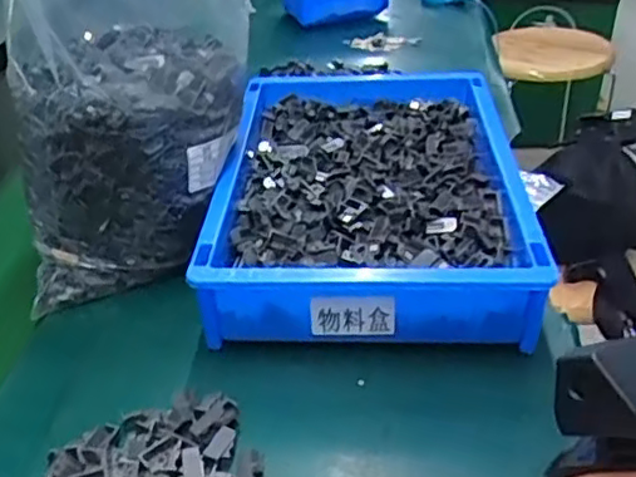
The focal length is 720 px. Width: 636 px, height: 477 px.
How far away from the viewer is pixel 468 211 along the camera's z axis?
0.501 m

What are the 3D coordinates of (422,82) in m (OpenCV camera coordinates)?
(0.093, -0.140, 0.645)

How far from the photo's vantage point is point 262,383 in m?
0.426

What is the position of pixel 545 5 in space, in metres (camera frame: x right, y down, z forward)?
(0.651, -0.668, 2.083)

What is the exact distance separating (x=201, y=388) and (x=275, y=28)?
658 mm

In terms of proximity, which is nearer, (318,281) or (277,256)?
(318,281)

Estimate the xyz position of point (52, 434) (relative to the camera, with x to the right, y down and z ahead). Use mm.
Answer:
(-154, 113, 410)

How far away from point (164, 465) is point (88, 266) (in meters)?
0.185

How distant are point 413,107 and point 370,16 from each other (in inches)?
16.64

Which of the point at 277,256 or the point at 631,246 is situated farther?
the point at 631,246

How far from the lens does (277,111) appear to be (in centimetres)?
63.9

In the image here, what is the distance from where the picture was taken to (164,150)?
450 millimetres

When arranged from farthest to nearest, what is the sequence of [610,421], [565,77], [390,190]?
[565,77]
[390,190]
[610,421]

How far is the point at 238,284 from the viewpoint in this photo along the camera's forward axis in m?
0.412

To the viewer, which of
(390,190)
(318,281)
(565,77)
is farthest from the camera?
(565,77)

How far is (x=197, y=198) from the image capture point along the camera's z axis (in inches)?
18.96

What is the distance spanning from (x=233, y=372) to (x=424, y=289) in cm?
12.7

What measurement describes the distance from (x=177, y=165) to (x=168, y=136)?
0.072ft

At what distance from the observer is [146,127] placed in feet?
1.418

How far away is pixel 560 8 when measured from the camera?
2043 millimetres

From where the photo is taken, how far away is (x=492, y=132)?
52.1 centimetres

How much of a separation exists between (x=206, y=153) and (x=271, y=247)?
76mm
